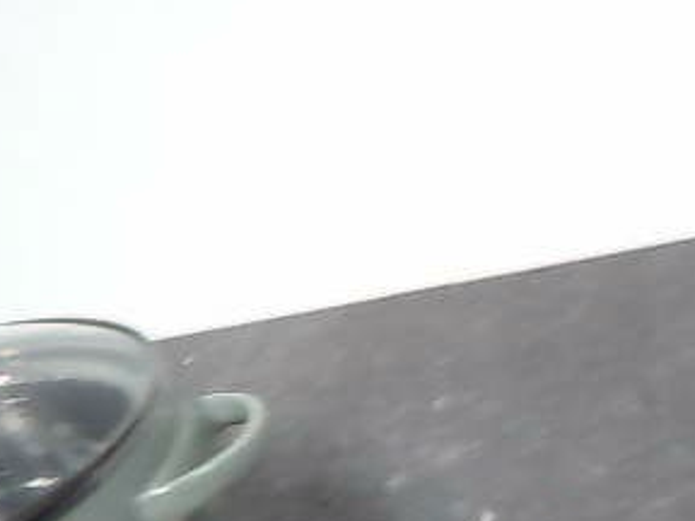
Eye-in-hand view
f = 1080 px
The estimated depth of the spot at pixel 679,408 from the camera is 0.552 m.
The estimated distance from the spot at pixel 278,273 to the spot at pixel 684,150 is 0.312 m.
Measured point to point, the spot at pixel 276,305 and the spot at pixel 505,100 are 0.238 m apart.
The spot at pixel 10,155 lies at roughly 0.839 m from the camera.
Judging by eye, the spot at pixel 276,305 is 0.847 m from the camera.
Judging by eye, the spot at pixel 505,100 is 0.753 m from the camera.
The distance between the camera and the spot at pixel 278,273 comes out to 0.836 m.
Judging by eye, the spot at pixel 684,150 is 0.741 m from the camera.
